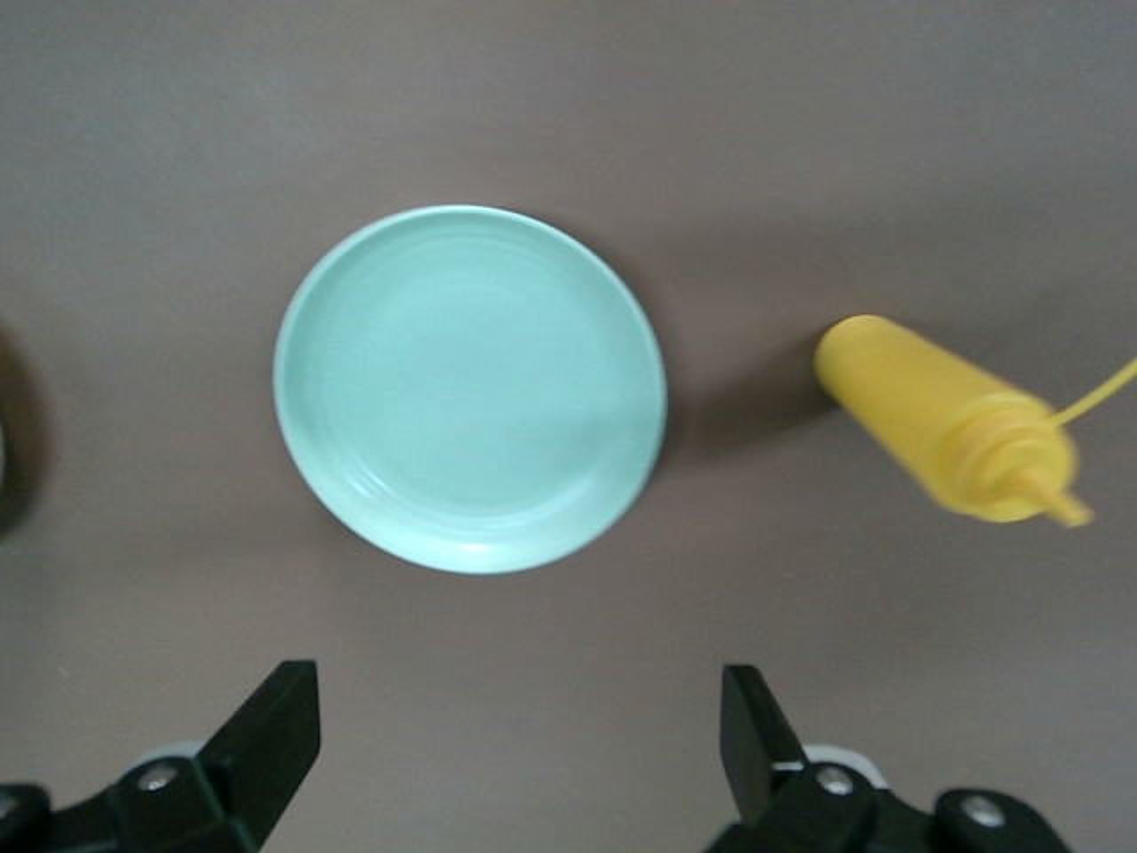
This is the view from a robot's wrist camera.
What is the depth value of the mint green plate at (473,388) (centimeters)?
37.4

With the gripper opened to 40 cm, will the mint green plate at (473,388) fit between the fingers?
Yep

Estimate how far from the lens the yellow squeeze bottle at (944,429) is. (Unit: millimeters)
248

